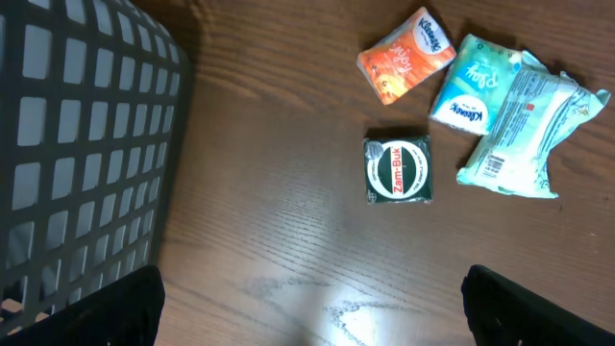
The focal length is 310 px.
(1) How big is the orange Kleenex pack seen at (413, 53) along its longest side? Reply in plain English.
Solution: From one end to the other, the orange Kleenex pack seen at (413, 53) is roughly 0.074 meters.
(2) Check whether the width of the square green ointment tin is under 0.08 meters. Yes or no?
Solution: yes
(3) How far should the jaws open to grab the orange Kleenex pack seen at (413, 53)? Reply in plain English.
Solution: The orange Kleenex pack seen at (413, 53) is approximately 0.050 meters in width.
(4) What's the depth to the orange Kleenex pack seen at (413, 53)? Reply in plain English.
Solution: The z-distance from the camera to the orange Kleenex pack seen at (413, 53) is 0.269 meters.
